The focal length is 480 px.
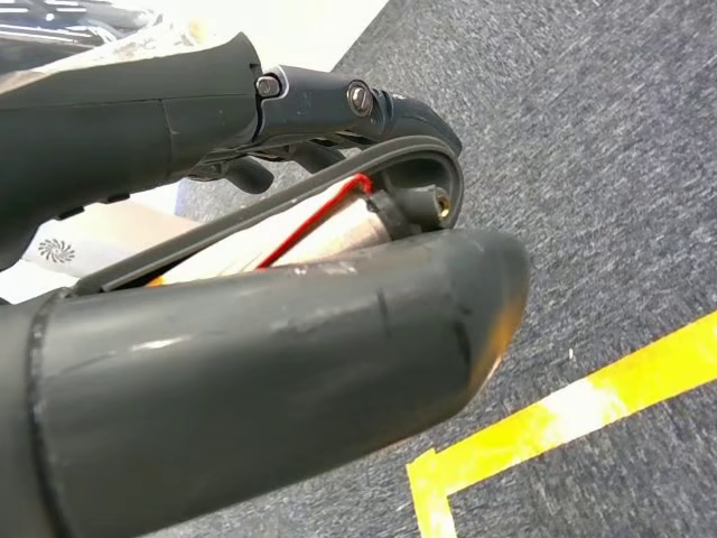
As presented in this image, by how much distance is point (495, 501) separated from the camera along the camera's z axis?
2.317 feet

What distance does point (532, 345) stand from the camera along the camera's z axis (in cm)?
75.6

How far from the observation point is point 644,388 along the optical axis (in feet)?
2.041

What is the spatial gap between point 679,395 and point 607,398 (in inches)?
3.10

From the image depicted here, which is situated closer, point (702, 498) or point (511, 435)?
point (702, 498)

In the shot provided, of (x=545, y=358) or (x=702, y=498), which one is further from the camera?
(x=545, y=358)

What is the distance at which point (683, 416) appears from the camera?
0.585m

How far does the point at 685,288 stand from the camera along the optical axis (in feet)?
2.069

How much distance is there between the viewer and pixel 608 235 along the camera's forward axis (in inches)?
28.30

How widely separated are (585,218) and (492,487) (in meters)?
0.419

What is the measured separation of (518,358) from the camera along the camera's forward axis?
77.0cm

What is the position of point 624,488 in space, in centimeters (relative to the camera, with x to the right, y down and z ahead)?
(31.1, 25.8, 59.6)

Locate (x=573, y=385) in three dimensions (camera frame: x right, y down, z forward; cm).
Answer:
(29.1, 15.9, 68.9)

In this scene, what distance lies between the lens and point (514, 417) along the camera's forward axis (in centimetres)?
73.2

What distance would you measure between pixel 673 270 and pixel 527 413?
26.9 cm

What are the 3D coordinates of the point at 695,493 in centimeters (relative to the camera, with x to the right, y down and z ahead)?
(36.0, 24.2, 55.1)

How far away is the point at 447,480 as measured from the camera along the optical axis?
77.3 cm

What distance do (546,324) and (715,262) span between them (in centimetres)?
21.9

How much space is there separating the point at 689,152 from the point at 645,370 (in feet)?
0.967

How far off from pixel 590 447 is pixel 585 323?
0.547 feet
